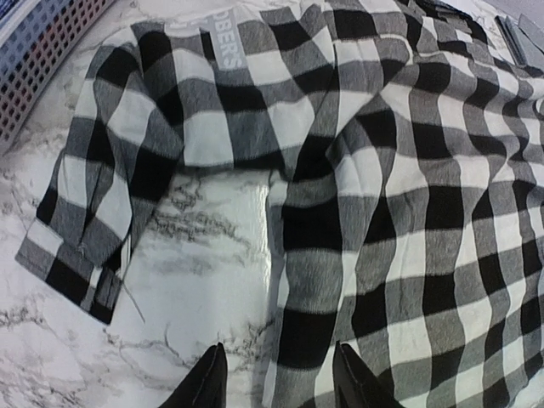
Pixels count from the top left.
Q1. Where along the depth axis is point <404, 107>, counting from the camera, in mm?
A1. 257 mm

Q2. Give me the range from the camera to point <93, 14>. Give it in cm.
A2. 20.7 cm

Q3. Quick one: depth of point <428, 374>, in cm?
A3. 20.7 cm

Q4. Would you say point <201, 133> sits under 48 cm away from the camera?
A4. yes

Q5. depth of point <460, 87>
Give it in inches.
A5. 9.8 in

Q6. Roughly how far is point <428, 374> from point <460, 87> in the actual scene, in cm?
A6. 29.3 cm

